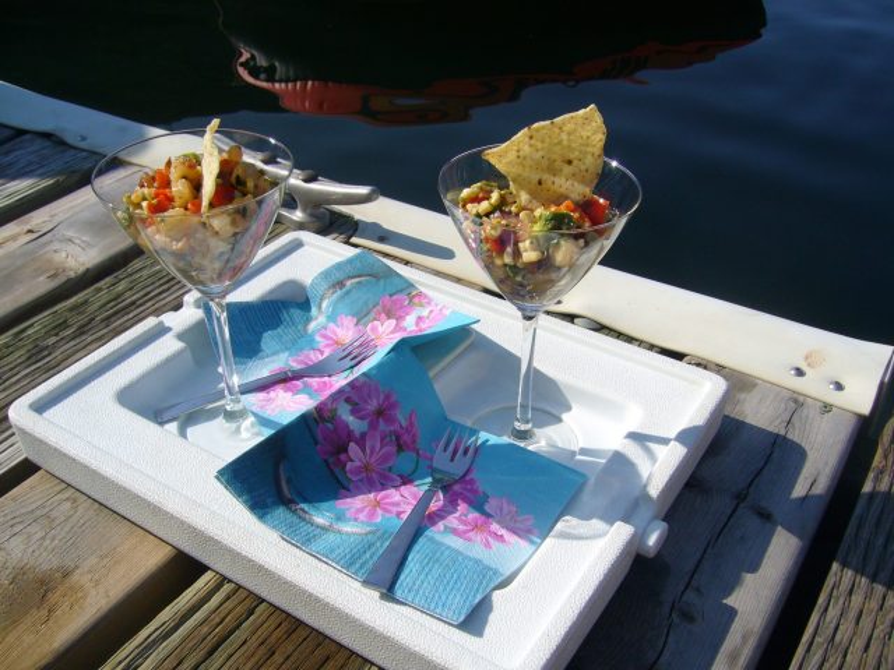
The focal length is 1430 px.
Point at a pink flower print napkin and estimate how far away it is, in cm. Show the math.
Pixel: (383, 483)
Edge pixels: (249, 450), (548, 533)
Span in the image = √((548 − 249)² + (533 − 450)²) = 310 px
Real span ≈ 15.6 cm
Distance from the camera = focal length × real span ÷ span in the image = 1430 × 15.6 ÷ 310 = 72.0 cm
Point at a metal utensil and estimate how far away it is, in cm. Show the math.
Pixel: (314, 369)
Edge pixels: (155, 416), (373, 346)
Span in the image = √((373 − 155)² + (416 − 346)²) = 229 px
Real span ≈ 12.9 cm
Distance from the camera = focal length × real span ÷ span in the image = 1430 × 12.9 ÷ 229 = 80.6 cm
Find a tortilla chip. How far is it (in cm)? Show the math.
Pixel: (553, 158)
Edge pixels: (506, 176), (604, 137)
Span in the image = √((604 − 506)² + (176 − 137)²) = 105 px
Real span ≈ 5.4 cm
Distance from the camera = focal length × real span ÷ span in the image = 1430 × 5.4 ÷ 105 = 73.5 cm
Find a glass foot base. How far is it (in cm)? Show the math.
Pixel: (542, 429)
Edge pixels: (475, 416), (577, 440)
Span in the image = √((577 − 475)² + (440 − 416)²) = 105 px
Real span ≈ 5.7 cm
Distance from the camera = focal length × real span ÷ span in the image = 1430 × 5.7 ÷ 105 = 77.6 cm
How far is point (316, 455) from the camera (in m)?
0.735
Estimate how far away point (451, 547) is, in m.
0.687
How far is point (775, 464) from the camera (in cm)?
78.7
